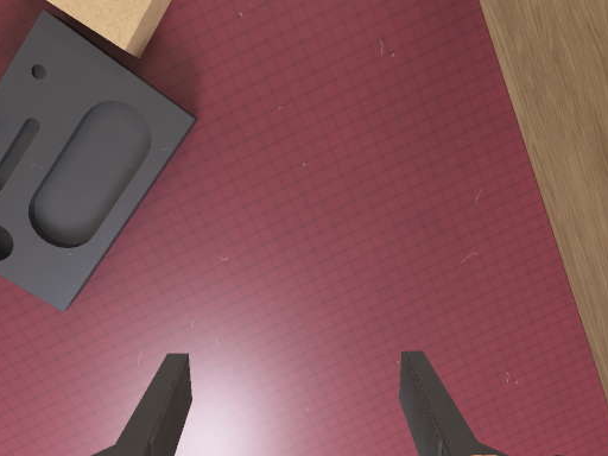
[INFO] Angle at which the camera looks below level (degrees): 75 degrees
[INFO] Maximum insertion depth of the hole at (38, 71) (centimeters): 0.5 cm
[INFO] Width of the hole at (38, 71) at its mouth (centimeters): 1.0 cm
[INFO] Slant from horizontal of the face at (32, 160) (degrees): 0 degrees
